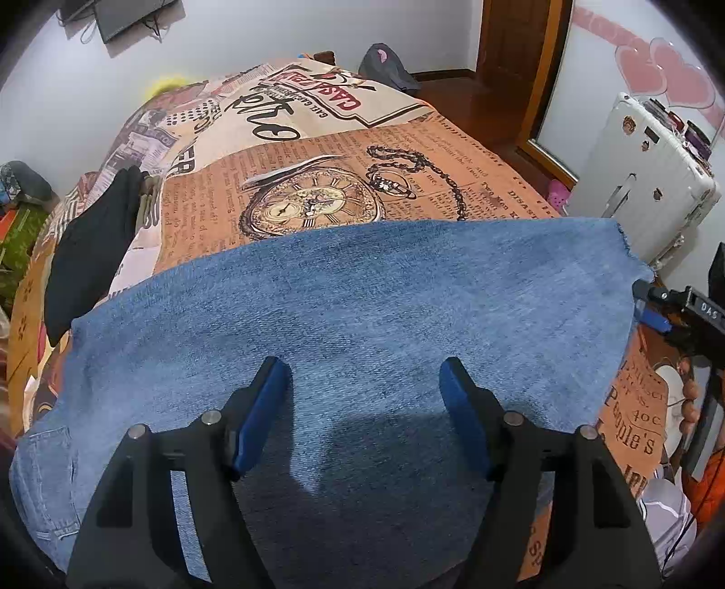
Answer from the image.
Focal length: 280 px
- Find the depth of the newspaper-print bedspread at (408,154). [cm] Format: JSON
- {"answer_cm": 30.6}
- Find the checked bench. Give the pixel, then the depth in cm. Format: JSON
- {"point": null, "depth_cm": null}
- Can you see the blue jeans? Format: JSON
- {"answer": true}
